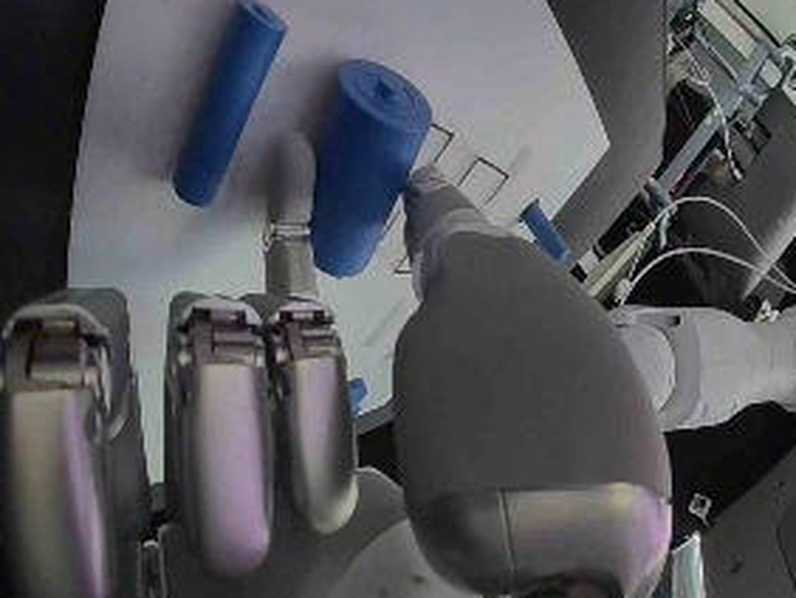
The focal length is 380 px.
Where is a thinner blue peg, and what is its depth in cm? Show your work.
Pixel: (227, 100)
Opposite edges: (183, 199), (264, 7)
Size in the image = √((264 − 183)² + (199 − 7)²) = 208 px
True size ≈ 5.0 cm
Distance = focal length × true size ÷ size in the image = 380 × 5.0 ÷ 208 = 9.1 cm
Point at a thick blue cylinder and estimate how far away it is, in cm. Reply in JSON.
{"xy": [359, 165], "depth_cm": 11.5}
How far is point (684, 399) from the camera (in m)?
0.29
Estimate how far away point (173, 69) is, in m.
0.09
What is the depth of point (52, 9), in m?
0.07
